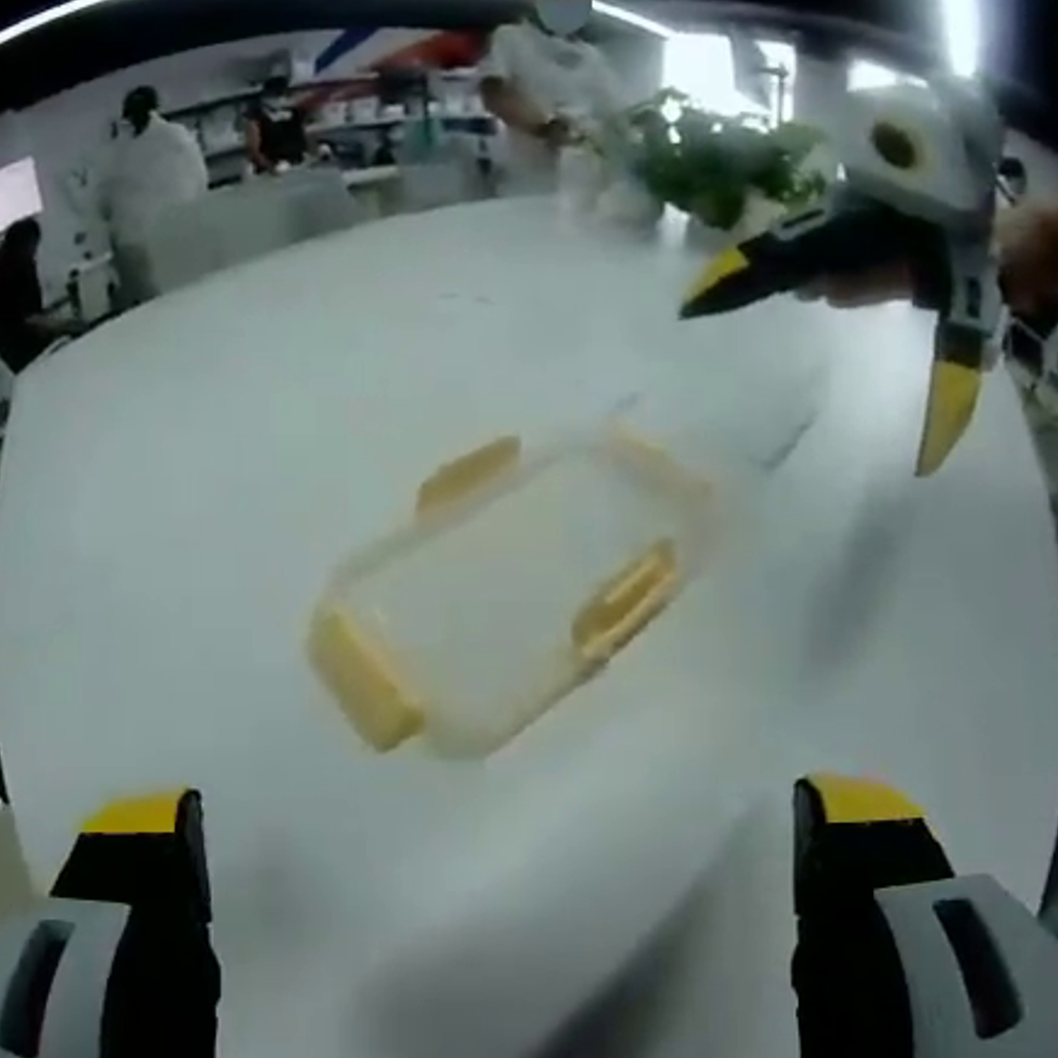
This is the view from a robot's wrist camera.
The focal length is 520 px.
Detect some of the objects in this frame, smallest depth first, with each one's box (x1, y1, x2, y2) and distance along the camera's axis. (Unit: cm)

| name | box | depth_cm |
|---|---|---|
| clear plastic container lid | [308, 427, 718, 757] | 22.6 |
| green leafy plant | [624, 90, 827, 231] | 60.9 |

